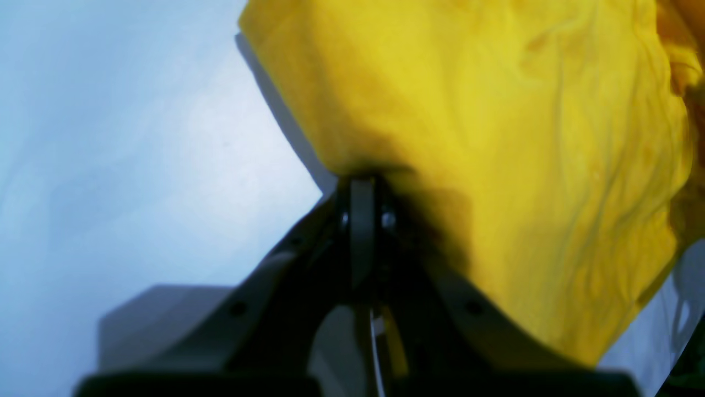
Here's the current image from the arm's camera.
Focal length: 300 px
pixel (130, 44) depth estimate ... 9 cm
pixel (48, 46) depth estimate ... 9 cm
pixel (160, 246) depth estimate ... 10 cm
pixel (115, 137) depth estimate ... 9 cm
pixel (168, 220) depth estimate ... 10 cm
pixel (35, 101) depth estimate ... 9 cm
